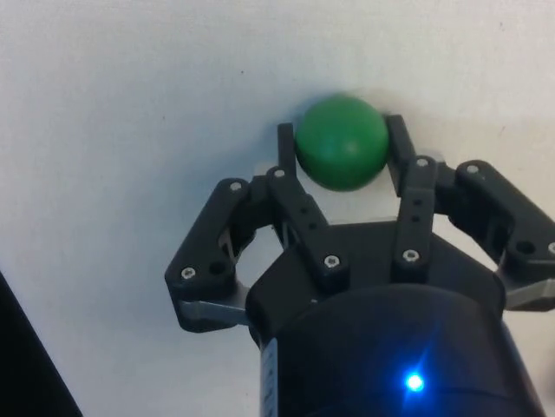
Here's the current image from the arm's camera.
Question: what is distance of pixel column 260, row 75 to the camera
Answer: 25 centimetres

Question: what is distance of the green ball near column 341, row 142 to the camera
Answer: 23 centimetres

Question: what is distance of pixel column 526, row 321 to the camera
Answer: 36 centimetres

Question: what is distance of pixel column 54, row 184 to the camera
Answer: 30 centimetres

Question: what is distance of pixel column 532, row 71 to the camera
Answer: 24 centimetres

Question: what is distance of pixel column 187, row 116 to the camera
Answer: 26 centimetres

